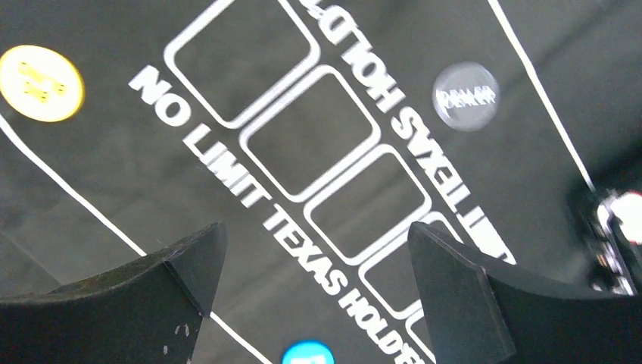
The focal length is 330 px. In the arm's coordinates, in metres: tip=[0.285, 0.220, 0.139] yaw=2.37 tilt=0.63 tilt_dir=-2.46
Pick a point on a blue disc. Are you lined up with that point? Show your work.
Blue disc: pixel (313, 349)
Spot straight below the gripper: (304, 171)
Gap right in the picture ≈ 0.005 m
Gap up in the picture ≈ -0.177 m
Picture right, in the arm's axes = (cos(yaw), sin(yaw)) = (cos(2.37), sin(2.37)) = (-0.717, 0.697)
Picture up, in the arm's axes = (-sin(yaw), cos(yaw)) = (-0.697, -0.717)
Move = gap right × picture right + gap up × picture up = 0.005 × (-0.717, 0.697) + (-0.177) × (-0.697, -0.717) = (0.120, 0.130) m
Target = tip + move = (0.285, 0.220) + (0.120, 0.130) = (0.405, 0.350) m
Length of the move = √(0.120² + 0.130²) = 0.177 m
Lined up (within 0.02 m)? 0.177 ≥ 0.02, so no
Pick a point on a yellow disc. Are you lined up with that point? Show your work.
Yellow disc: pixel (41, 80)
Spot straight below the gripper: (304, 171)
Gap right in the picture ≈ -0.186 m
Gap up in the picture ≈ 0.072 m
Picture right, in the arm's axes = (cos(yaw), sin(yaw)) = (cos(2.37), sin(2.37)) = (-0.717, 0.697)
Picture up, in the arm's axes = (-sin(yaw), cos(yaw)) = (-0.697, -0.717)
Move = gap right × picture right + gap up × picture up = -0.186 × (-0.717, 0.697) + 0.072 × (-0.697, -0.717) = (0.083, -0.181) m
Target = tip + move = (0.285, 0.220) + (0.083, -0.181) = (0.368, 0.039) m
Length of the move = √(0.083² + (-0.181)²) = 0.199 m
Lined up (within 0.02 m)? 0.199 ≥ 0.02, so no
